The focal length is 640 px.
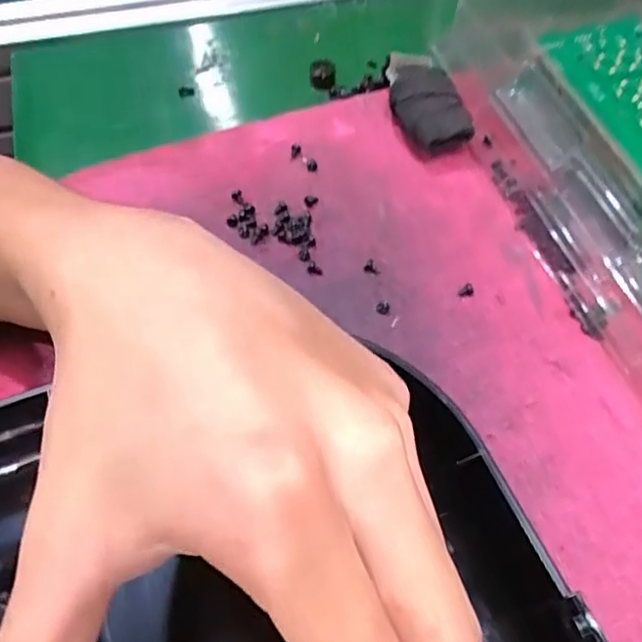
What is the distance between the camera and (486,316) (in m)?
0.272

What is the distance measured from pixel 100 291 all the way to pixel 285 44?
0.269 m

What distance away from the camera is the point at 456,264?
0.927ft

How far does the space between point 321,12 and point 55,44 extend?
0.509ft

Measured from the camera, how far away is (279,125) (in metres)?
0.322

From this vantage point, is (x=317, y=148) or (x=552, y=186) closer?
(x=552, y=186)

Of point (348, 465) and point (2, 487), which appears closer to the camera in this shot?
point (348, 465)

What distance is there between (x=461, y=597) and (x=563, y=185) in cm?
19.7

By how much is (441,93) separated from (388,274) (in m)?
0.101

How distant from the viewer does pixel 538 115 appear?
0.935 feet

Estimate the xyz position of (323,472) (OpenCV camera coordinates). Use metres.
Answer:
(0.000, 0.028, 0.118)

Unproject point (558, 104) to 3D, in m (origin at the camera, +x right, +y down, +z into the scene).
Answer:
(0.102, -0.094, 0.278)

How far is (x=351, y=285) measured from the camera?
27.4 cm

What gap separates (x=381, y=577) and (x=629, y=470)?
14.8 cm

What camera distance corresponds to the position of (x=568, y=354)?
0.864 feet

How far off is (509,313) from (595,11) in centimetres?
16.0

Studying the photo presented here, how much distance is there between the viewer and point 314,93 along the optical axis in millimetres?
344

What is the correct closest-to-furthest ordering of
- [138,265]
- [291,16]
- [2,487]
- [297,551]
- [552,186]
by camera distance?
[297,551]
[138,265]
[2,487]
[552,186]
[291,16]

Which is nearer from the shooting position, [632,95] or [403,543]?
[403,543]

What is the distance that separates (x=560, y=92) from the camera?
0.279 m

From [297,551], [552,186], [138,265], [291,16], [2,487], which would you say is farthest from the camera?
[291,16]

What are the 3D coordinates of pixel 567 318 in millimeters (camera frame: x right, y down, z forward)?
(105, -1, 276)

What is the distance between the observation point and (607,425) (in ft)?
0.806
